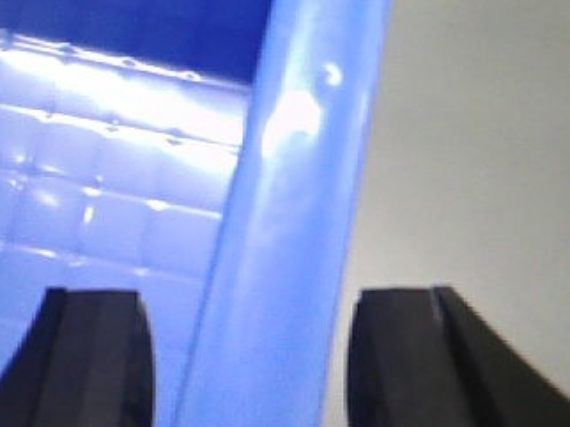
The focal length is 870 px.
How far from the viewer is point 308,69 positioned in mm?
145

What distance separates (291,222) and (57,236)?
0.146 metres

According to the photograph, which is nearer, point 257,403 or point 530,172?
point 257,403

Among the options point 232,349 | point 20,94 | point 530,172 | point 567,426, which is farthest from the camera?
point 530,172

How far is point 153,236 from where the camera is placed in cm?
28.2

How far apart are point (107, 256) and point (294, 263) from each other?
15.0cm

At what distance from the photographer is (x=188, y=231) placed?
0.284m

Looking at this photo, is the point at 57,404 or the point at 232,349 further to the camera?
the point at 232,349

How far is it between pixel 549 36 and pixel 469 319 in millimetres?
1201

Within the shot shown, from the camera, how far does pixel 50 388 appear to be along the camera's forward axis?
0.090m

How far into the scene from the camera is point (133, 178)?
27.9 cm

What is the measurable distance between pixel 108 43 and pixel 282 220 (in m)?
0.174

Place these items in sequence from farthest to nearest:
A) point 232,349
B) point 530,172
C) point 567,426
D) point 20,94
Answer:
point 530,172 → point 20,94 → point 232,349 → point 567,426

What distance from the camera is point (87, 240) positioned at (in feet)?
0.878

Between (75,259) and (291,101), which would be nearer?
(291,101)

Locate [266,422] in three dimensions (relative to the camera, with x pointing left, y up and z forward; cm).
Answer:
(0.3, -2.9, 12.7)

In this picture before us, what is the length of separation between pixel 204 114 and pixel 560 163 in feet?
2.765

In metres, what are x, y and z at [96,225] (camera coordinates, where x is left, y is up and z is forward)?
(0.060, -0.004, 0.276)

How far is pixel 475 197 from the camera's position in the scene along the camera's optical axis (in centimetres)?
109.0

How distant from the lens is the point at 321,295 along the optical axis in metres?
0.138

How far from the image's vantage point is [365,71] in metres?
0.160

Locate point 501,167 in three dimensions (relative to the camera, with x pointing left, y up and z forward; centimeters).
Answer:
(-26.7, 5.8, 109.0)

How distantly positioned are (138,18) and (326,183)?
169 millimetres
